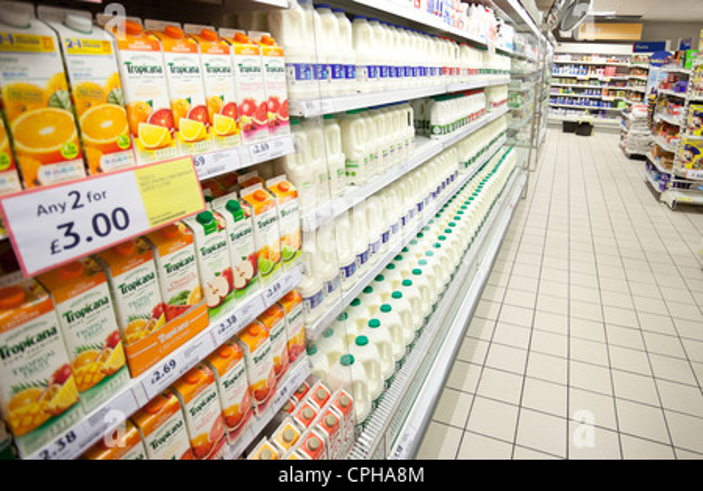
How long is it, the product box on shelf at pixel (x=94, y=89) (cm)? -> 24.1 cm
Estimate the actual length of the white plastic bottle at pixel (x=328, y=265). [cm] -> 21.0 cm
